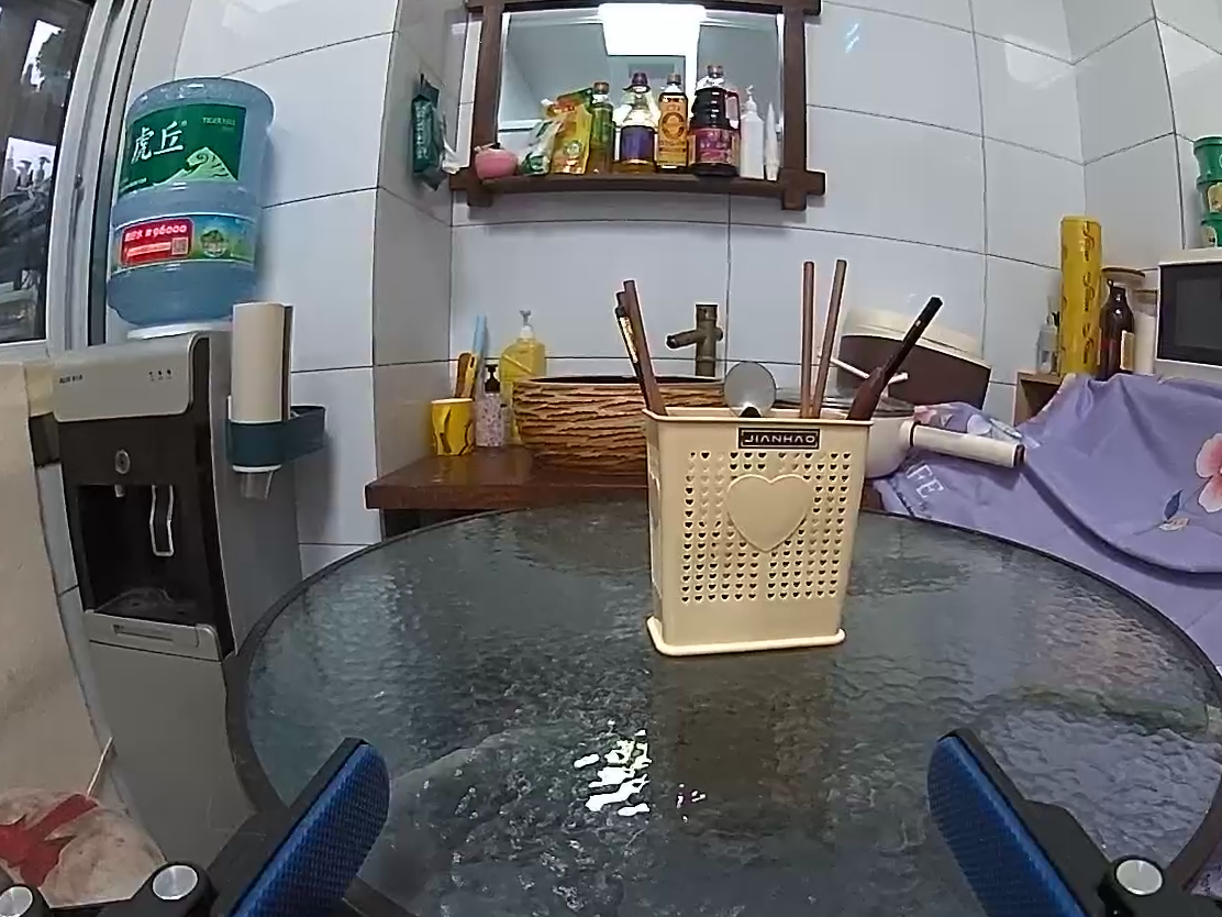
Input: To reach the cream perforated utensil holder at x=750, y=503, which is stationary, would the woven basket at x=579, y=422 move closer to the camera or farther from the camera?
Output: closer
Input: Based on the photo, is the cream perforated utensil holder at x=750, y=503 too wide to grip with fingers that open to 73mm? Answer yes or no.
Output: yes
